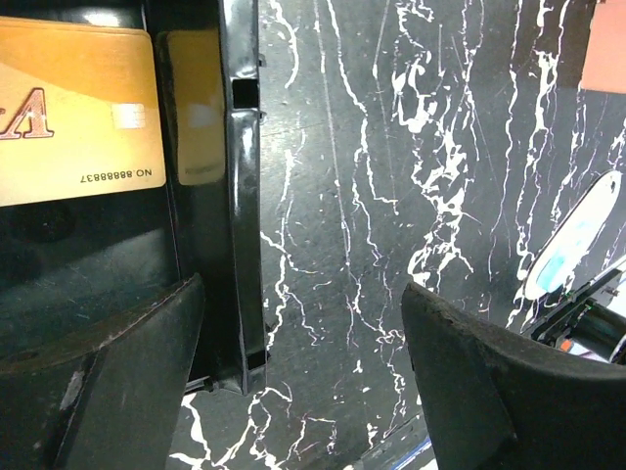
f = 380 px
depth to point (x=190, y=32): 0.112 meters
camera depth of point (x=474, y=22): 0.226 meters
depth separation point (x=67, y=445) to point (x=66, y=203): 0.085 meters
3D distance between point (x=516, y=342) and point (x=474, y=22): 0.214 meters
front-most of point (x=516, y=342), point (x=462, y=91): point (x=516, y=342)
